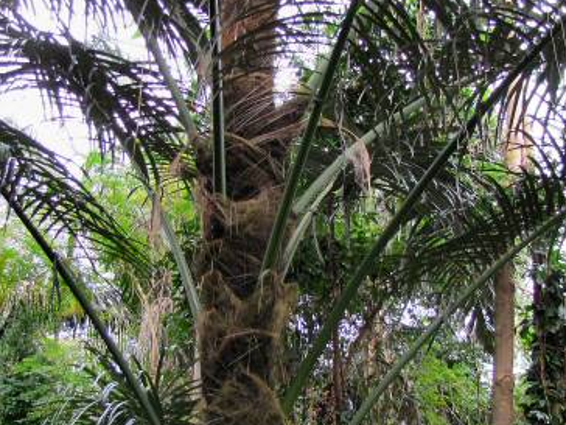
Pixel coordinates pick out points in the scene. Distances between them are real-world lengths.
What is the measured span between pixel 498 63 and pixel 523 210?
68 centimetres

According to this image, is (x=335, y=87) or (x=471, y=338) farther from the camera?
(x=471, y=338)

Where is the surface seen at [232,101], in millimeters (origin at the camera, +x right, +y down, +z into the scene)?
(-174, -383, 2876)

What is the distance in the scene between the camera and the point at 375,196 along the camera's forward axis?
395 cm

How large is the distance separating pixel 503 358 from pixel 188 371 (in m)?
1.72

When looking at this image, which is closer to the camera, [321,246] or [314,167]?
[314,167]

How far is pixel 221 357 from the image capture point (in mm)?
2550

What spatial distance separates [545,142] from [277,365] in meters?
1.22

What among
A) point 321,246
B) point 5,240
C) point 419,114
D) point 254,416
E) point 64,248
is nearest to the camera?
point 254,416

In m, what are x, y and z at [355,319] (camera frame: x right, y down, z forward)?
(0.39, 0.58, 4.49)

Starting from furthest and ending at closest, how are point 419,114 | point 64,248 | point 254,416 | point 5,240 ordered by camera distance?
point 5,240 > point 64,248 > point 419,114 > point 254,416

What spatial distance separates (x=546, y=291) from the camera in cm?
446

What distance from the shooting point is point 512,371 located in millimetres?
4473

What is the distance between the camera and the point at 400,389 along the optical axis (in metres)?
4.38

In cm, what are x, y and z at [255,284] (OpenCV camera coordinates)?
(-8, 23, 261)

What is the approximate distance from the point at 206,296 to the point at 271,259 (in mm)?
247

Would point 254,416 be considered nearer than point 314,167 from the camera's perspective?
Yes

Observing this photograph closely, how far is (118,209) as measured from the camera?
6.25m

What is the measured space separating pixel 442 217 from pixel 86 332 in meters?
4.92

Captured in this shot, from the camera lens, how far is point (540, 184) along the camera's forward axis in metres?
3.13

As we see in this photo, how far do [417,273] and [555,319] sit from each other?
1.44 metres

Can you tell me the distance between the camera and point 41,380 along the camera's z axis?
669 centimetres

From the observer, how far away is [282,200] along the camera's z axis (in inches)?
99.3
